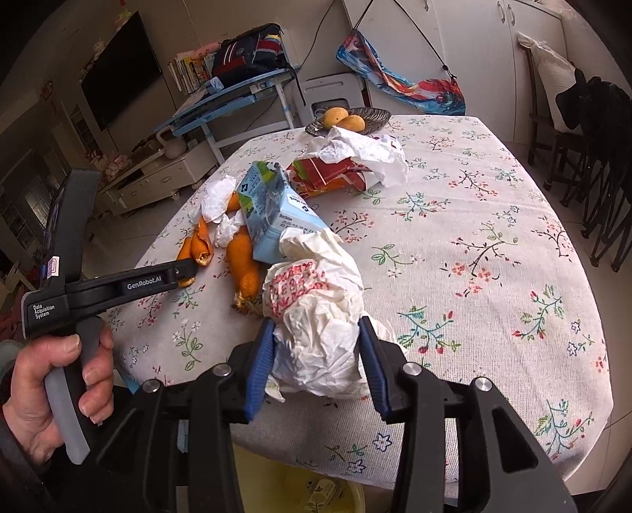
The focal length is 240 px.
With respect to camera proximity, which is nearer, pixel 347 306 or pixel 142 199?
pixel 347 306

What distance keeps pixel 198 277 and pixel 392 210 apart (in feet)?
0.63

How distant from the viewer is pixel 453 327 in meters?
0.12

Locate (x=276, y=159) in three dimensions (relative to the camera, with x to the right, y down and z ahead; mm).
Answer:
(-64, -171, 365)

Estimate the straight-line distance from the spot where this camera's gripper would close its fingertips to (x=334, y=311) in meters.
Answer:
0.03

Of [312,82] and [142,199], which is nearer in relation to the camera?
[312,82]

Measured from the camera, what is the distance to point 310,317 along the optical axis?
102 mm

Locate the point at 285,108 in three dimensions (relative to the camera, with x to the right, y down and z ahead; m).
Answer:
(-0.163, -0.841, 1.104)

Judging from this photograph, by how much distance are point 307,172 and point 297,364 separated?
0.16 metres

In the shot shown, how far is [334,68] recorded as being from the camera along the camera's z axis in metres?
1.02

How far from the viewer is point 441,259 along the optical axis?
0.509ft

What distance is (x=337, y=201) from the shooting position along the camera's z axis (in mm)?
237

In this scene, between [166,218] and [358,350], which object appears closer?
[358,350]

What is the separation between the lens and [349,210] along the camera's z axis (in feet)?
0.73

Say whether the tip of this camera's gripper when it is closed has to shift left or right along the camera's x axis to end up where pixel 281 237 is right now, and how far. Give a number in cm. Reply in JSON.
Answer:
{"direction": "left", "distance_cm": 2.2}

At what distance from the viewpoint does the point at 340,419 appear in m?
0.10

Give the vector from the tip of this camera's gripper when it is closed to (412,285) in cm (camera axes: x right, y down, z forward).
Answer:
(6.2, -2.3, 2.1)

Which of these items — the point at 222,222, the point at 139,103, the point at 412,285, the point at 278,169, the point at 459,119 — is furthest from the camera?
the point at 139,103

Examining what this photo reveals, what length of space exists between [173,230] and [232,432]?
28.1 centimetres

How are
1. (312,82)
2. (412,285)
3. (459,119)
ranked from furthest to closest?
(312,82) > (459,119) > (412,285)

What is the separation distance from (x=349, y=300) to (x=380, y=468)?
8.7 centimetres

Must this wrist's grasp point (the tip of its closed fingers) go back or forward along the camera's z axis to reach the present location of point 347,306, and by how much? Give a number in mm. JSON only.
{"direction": "back", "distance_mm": 24}

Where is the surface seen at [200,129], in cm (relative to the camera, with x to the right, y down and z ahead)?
(-81.2, -94.6, 136.8)

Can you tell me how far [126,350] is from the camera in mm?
171

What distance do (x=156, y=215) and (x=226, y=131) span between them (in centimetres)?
84.0

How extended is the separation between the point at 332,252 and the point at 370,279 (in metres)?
0.05

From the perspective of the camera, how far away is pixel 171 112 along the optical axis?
138.6 cm
